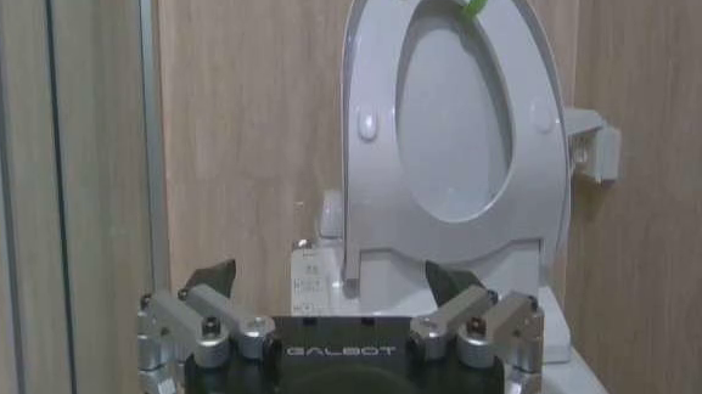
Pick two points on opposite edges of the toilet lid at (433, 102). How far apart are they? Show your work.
Actual size ≈ 37.4 cm
Endpoints: (343, 105), (560, 99)
Size in pixels = √((560 − 343)² + (105 − 99)²) = 217 px
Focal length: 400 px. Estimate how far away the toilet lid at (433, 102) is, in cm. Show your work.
Distance = focal length × actual size / size in pixels = 400 × 37.4 / 217 = 68.9 cm
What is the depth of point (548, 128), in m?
0.66
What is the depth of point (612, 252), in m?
0.95
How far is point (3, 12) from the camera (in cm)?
51.6
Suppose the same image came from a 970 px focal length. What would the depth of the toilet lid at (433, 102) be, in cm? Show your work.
Distance = focal length × actual size / size in pixels = 970 × 37.4 / 217 = 167.2 cm
